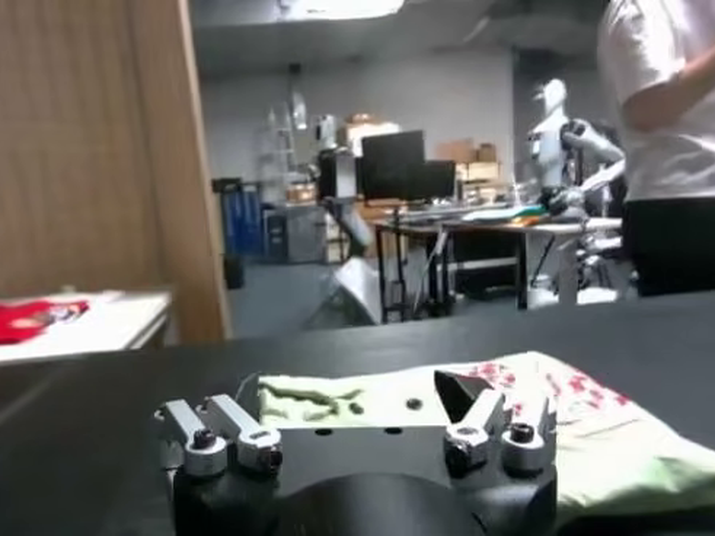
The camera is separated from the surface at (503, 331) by 65.0 centimeters.
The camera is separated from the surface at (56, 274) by 135.5 centimeters.
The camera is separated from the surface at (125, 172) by 138.7 centimeters.
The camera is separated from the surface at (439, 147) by 756.9 centimeters.
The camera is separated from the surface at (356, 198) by 331.2 centimeters.
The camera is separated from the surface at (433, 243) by 242.0 centimeters.
